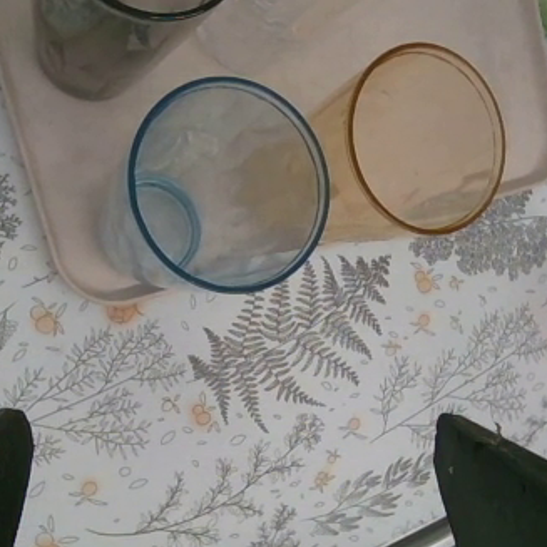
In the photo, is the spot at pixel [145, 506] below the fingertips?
Yes
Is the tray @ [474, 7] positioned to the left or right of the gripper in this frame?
Right
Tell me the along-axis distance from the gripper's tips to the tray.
39.8 centimetres
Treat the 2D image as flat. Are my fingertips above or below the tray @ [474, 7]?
Below
